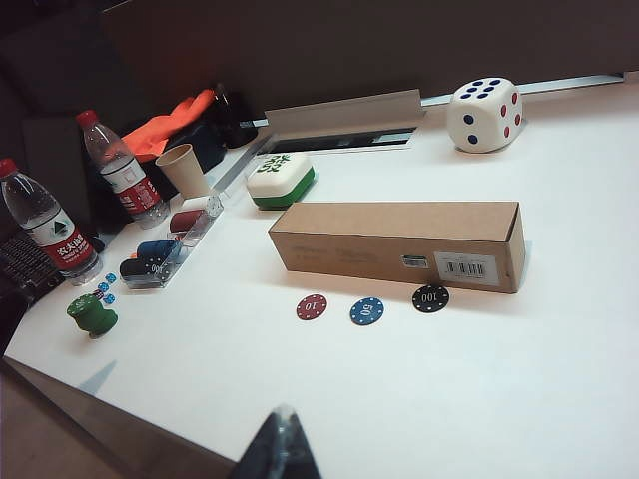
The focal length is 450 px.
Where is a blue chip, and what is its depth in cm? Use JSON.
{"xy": [366, 309], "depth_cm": 50.1}
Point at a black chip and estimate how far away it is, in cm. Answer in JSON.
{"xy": [429, 298], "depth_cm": 48.2}
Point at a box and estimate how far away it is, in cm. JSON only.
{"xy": [460, 243], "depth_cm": 44.2}
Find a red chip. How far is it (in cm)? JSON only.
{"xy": [312, 306], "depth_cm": 53.8}
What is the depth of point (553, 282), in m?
0.445
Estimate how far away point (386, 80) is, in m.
0.858
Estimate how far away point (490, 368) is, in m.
0.396
